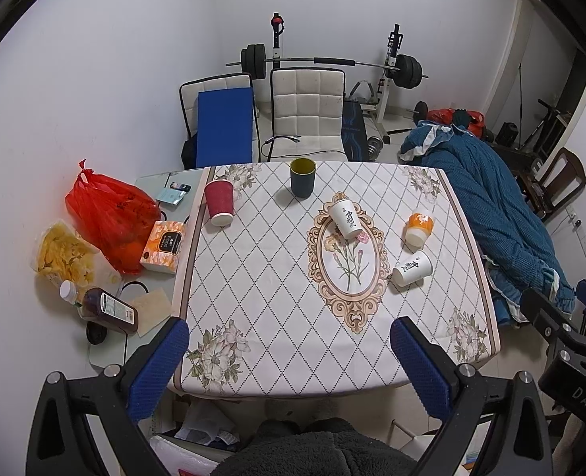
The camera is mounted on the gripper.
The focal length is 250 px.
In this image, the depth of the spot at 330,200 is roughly 28.1 inches.
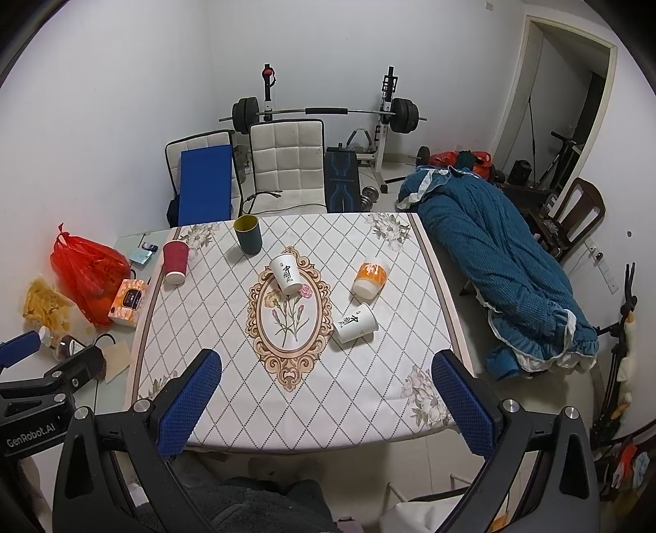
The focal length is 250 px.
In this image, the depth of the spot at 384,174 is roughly 93.0 inches.
